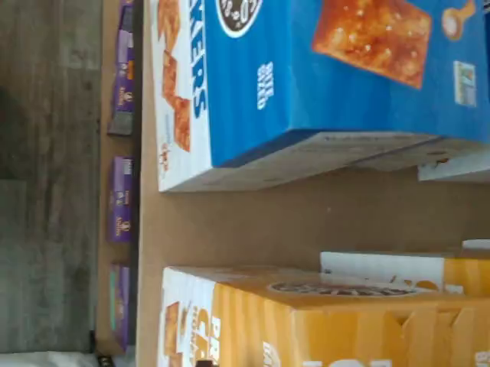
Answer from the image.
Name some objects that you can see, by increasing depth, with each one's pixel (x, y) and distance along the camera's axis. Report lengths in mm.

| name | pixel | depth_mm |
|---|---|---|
| blue cracker box | [249, 94] | 153 |
| yellow cracker box | [467, 272] | 221 |
| purple box | [120, 177] | 756 |
| purple box | [119, 274] | 789 |
| purple box | [121, 123] | 854 |

